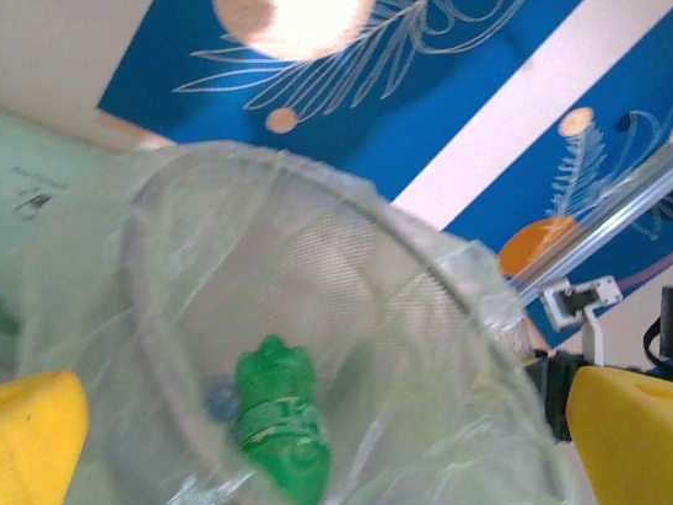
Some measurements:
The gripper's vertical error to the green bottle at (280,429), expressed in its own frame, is 0.18 m down.
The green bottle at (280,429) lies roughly 0.23 m from the fingertips.
